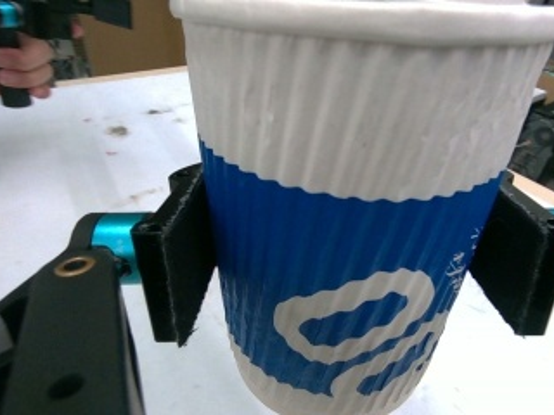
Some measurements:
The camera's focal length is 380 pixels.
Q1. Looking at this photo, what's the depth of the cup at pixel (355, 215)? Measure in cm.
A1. Approximately 6.1 centimeters.

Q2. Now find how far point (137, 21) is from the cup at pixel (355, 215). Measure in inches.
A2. Approximately 79.2 inches.

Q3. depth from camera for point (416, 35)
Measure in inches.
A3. Approximately 1.8 inches.

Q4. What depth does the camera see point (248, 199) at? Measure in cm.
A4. Approximately 6.7 centimeters.

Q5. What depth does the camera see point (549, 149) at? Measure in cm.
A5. Approximately 146.0 centimeters.

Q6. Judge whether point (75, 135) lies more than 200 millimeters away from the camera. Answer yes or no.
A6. Yes.

